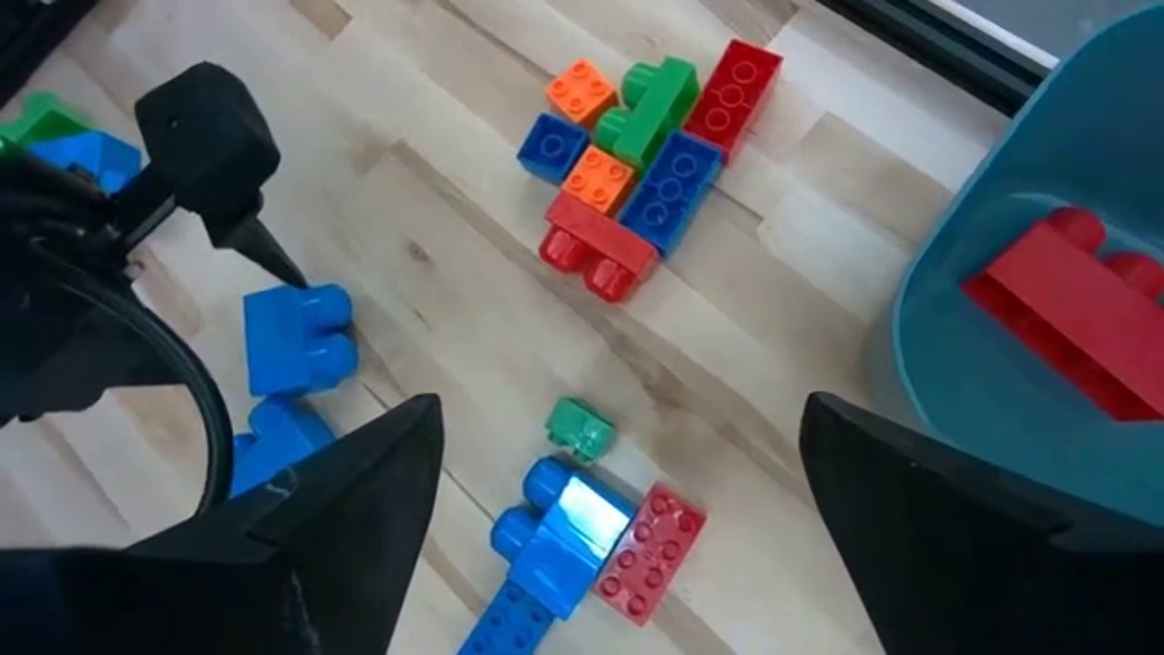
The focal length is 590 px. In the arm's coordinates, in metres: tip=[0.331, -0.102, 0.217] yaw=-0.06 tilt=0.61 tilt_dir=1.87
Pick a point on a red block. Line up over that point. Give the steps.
Red block: at (1066, 313)
Going straight down, the gripper lands at: (697, 437)
Offset right in the picture ≈ 0.170 m
Offset up in the picture ≈ 0.054 m
Picture right, in the arm's axes = (cos(yaw), sin(yaw)) = (cos(-0.06), sin(-0.06)) = (0.998, -0.060)
Picture up, in the arm's axes = (-sin(yaw), cos(yaw)) = (0.060, 0.998)
Move = offset right · picture right + offset up · picture up = 0.170 · (0.998, -0.060) + 0.054 · (0.060, 0.998) = (0.173, 0.044) m
Target = tip + move = (0.331, -0.102) + (0.173, 0.044) = (0.504, -0.058) m
Distance to move = √(0.173² + 0.044²) = 0.179 m
Already lined up (within 0.02 m)? 0.179 ≥ 0.02, so no
